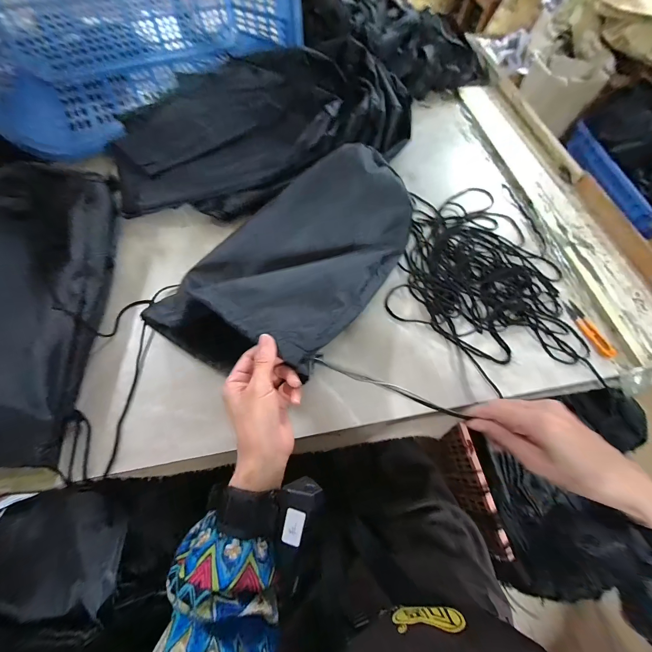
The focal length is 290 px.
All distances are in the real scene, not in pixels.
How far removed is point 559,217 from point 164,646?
0.797 metres

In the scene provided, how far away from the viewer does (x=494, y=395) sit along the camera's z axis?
1.340 feet

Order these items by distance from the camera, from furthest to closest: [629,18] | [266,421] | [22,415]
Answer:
[629,18] > [22,415] > [266,421]

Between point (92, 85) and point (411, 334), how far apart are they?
0.909 meters

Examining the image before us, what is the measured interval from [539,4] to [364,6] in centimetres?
130.7

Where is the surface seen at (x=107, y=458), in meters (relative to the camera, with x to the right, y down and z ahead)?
(-0.262, 0.159, 0.352)

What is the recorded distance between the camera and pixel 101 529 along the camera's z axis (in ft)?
1.885

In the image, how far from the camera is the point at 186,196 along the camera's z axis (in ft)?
1.730

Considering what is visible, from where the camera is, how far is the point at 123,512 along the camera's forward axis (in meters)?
0.597

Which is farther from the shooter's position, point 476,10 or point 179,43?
point 476,10

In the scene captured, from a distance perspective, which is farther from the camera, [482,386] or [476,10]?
[476,10]

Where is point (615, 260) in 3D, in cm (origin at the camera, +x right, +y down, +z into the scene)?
(50.2, -11.4, 50.9)

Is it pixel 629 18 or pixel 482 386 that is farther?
pixel 629 18

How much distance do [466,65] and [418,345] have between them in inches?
30.55

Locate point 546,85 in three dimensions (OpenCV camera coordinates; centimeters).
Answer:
(91.4, -99.9, 121.9)

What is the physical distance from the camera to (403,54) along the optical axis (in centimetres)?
66.9

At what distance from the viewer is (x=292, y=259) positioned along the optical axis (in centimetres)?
46.0

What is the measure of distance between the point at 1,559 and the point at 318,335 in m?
0.745

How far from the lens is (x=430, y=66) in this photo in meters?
0.662

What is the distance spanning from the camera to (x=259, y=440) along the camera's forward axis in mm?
265

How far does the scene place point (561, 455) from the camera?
245 mm

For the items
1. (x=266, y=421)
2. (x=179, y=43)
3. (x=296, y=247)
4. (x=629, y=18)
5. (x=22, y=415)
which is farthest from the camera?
(x=629, y=18)

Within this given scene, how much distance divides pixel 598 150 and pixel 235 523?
1822mm
